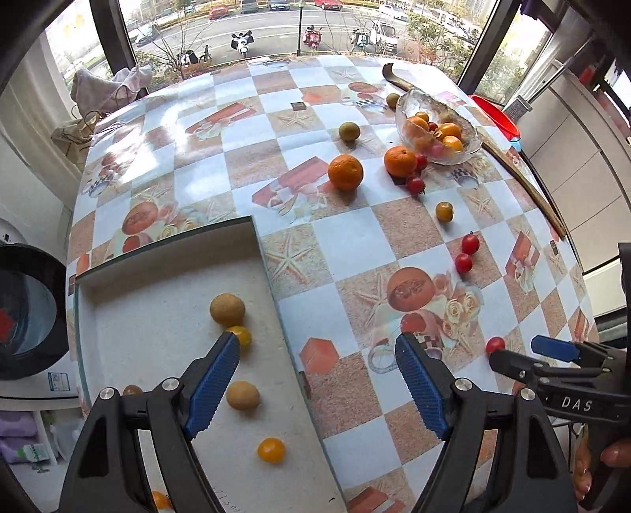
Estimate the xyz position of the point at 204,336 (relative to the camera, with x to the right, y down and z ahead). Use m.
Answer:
(-0.096, 0.057, 0.185)

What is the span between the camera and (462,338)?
8.10 inches

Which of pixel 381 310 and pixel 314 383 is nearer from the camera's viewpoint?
pixel 314 383

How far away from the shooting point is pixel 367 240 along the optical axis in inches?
9.07

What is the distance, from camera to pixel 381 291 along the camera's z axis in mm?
215

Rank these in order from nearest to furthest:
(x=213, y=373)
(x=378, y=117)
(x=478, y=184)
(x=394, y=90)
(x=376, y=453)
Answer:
(x=213, y=373), (x=376, y=453), (x=478, y=184), (x=378, y=117), (x=394, y=90)

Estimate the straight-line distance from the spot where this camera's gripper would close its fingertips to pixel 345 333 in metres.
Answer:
0.076

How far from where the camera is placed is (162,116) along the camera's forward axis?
0.278 metres

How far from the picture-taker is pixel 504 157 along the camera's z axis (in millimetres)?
296

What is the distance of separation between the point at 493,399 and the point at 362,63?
543 millimetres

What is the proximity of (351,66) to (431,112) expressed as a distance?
7.62 inches

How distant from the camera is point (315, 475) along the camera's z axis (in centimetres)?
15.3

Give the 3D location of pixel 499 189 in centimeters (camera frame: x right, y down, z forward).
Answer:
(27.8, -12.3, 28.1)

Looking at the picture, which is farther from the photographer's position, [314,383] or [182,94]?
[182,94]

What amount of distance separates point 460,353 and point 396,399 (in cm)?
8.0

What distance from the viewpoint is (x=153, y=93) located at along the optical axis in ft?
0.947

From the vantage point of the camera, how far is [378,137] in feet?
0.927

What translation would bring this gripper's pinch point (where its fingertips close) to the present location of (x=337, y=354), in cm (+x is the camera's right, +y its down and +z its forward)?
(1.6, 3.6, 6.4)

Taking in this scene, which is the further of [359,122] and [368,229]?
[359,122]

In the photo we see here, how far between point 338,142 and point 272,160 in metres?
0.085

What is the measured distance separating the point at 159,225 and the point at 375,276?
0.229 metres

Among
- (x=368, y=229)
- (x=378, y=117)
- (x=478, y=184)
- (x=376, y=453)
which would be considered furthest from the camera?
(x=378, y=117)

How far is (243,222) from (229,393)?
0.137 meters

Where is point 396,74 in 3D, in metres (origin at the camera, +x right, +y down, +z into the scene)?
(0.160, -0.395, 0.357)

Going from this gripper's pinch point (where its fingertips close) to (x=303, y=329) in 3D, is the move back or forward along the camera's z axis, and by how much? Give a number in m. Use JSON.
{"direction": "forward", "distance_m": 0.069}

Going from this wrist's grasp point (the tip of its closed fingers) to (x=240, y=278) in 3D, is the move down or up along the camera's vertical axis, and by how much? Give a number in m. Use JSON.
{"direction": "up", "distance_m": 0.027}

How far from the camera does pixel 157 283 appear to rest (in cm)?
19.6
